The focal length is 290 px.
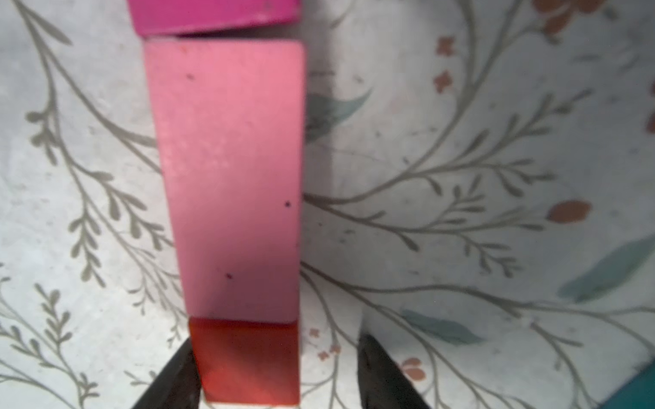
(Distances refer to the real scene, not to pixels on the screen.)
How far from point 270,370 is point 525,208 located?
0.077 meters

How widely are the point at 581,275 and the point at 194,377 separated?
4.39 inches

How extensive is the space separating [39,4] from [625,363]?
0.595 feet

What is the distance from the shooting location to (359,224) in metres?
0.079

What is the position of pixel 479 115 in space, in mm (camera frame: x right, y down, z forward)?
(33, -19, 69)

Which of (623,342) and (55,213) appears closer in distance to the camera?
(55,213)

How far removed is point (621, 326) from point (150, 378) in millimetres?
152

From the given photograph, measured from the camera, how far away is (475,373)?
0.352 feet

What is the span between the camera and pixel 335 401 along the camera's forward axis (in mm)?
111

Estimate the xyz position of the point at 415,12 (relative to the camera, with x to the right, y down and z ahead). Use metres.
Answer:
(0.017, -0.036, 0.058)

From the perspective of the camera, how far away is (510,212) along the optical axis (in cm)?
8.1

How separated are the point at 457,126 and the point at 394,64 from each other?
0.065ft

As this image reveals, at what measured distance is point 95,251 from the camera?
7.7cm

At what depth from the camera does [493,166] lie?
7.5 cm

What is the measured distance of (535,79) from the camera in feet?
0.218

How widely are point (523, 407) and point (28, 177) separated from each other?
17.1cm

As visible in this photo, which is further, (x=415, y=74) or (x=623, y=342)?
(x=623, y=342)

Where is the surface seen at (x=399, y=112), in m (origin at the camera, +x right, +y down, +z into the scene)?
(0.015, -0.019, 0.067)

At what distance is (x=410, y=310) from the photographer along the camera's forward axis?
0.093 meters

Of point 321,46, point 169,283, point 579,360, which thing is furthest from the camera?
point 579,360

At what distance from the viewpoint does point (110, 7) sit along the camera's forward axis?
52 mm

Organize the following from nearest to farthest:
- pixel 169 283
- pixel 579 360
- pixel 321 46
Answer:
1. pixel 321 46
2. pixel 169 283
3. pixel 579 360

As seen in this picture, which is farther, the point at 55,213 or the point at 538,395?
the point at 538,395
